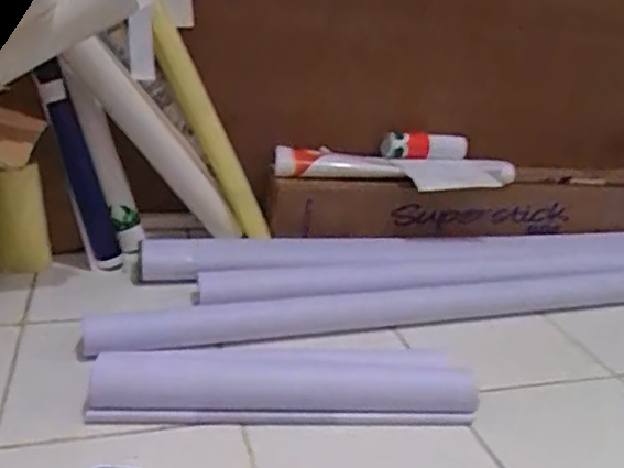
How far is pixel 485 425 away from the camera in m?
0.891

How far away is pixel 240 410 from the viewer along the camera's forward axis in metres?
0.843

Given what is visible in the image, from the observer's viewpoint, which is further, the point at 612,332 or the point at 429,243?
the point at 429,243

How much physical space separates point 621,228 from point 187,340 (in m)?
1.144

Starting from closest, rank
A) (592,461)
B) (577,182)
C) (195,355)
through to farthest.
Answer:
1. (592,461)
2. (195,355)
3. (577,182)

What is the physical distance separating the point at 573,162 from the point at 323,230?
2.081ft

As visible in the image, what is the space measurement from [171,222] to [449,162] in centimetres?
63.9

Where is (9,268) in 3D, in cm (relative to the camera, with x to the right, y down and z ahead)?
(-56.3, 6.4, 117.5)

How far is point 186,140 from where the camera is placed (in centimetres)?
126.9

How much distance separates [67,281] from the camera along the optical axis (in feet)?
3.958

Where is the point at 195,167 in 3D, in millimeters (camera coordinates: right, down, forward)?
(-239, -135, 1299)

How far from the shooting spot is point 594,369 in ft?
3.403

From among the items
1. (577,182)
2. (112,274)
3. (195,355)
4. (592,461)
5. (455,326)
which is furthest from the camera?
(577,182)

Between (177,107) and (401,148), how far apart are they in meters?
0.526

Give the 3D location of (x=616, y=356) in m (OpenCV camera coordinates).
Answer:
(0.554, 0.222, 1.158)

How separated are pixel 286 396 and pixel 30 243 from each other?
2.052 ft

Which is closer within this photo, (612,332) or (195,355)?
(195,355)

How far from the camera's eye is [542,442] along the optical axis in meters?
0.866

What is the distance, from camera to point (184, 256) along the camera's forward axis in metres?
1.179

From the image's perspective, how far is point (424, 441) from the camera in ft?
2.733

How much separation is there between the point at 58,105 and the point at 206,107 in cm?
27.4

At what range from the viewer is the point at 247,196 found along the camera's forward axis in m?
1.335

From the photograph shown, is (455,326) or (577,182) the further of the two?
(577,182)
